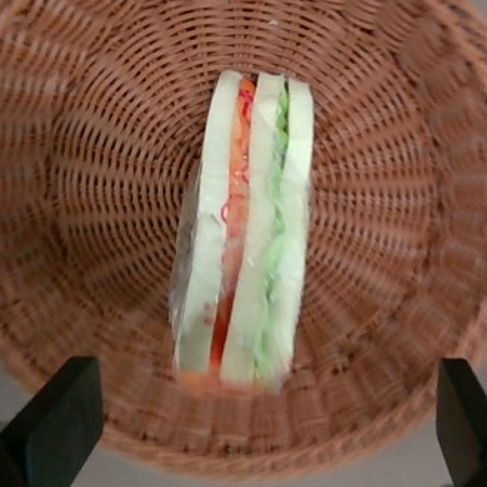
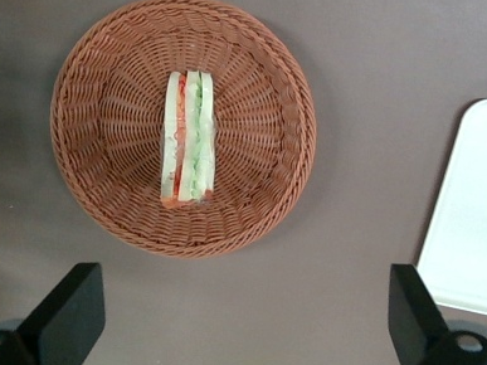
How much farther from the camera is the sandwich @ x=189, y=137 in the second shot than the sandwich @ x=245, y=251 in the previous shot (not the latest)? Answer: 263 mm.
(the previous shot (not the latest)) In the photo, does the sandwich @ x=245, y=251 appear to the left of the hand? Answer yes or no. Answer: Yes.
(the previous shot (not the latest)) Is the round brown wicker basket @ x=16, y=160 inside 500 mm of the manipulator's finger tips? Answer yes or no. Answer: Yes.
